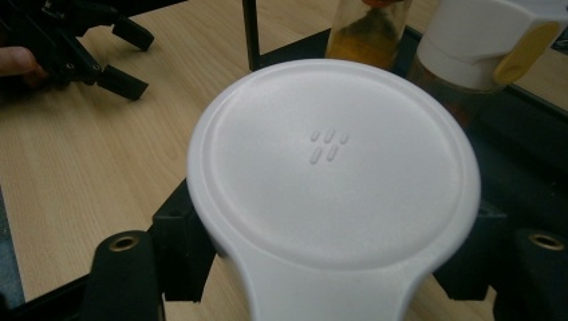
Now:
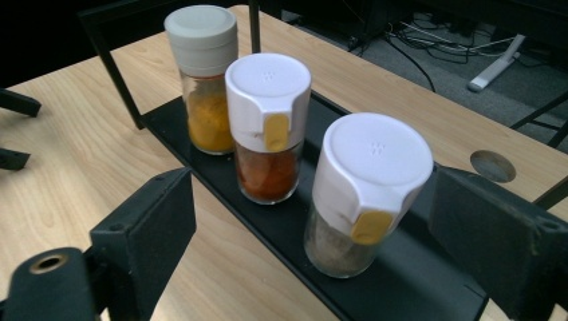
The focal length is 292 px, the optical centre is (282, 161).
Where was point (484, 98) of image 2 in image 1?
out of view
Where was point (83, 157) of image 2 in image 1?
[198, 93]
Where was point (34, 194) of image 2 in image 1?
[153, 125]
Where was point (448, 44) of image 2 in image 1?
hidden
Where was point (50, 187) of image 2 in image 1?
[168, 120]
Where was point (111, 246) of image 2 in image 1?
on the gripper
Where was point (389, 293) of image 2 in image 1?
out of view
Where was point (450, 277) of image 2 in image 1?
out of view
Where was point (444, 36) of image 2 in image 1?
hidden
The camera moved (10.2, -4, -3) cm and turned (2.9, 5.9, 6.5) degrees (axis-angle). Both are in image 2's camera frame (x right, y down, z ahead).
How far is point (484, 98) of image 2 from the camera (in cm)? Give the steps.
Same point in image 1: out of view, so can't triangulate
Estimated depth ≈ 144.7 cm
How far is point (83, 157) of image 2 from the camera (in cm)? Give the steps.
Same point in image 1: (198, 93)
Lens distortion: small
Corrected for the turn = (198, 93) rotated by (-2.9, -5.9, -6.5) degrees = (159, 118)
Shift in x = 159 - 83 = 76 px
Pixels from centre = 159 - 282 = -123 px
Depth = (focal length * move right - pixels from centre * move ahead) / shift = (292 * 10.2 - (-123) * (-3)) / 76 = (2978.4 - 369) / 76 = 2609.4 / 76 = 34.3 cm
